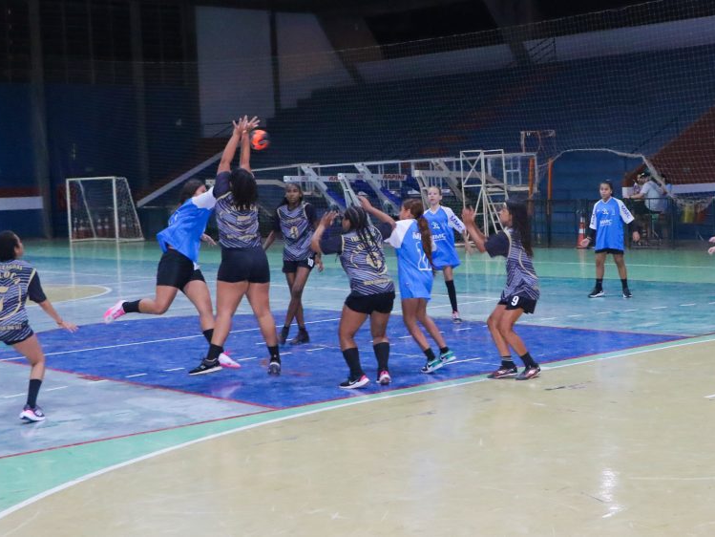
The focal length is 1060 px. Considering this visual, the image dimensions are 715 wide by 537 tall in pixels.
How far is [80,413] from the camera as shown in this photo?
8.93 metres

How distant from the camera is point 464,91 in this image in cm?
3745

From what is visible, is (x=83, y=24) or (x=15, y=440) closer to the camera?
(x=15, y=440)

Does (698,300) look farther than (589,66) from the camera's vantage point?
No

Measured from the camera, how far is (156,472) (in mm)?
6883

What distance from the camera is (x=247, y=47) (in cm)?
4277

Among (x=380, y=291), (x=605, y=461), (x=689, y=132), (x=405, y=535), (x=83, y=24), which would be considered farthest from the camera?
(x=83, y=24)

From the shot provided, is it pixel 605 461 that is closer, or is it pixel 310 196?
pixel 605 461

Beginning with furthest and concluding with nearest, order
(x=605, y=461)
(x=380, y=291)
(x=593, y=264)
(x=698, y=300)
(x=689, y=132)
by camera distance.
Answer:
(x=689, y=132) > (x=593, y=264) > (x=698, y=300) > (x=380, y=291) > (x=605, y=461)

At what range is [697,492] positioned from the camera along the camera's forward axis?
6.09 m

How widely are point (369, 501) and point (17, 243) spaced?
4.04 m

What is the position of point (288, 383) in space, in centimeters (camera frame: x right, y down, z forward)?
(-65, 108, 999)

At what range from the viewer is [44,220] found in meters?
41.5

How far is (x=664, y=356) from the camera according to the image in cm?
1064

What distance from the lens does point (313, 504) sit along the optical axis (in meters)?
6.11

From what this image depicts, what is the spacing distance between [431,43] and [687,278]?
934 inches

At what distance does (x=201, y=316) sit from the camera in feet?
35.8

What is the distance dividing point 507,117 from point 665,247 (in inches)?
414

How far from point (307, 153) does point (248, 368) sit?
93.0 ft

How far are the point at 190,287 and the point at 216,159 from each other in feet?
97.8

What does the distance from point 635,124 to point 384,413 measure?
25582 millimetres

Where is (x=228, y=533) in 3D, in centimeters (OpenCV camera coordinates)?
(-68, 140, 562)

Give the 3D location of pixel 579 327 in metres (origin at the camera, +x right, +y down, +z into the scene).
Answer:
(2.75, 0.73, 13.12)
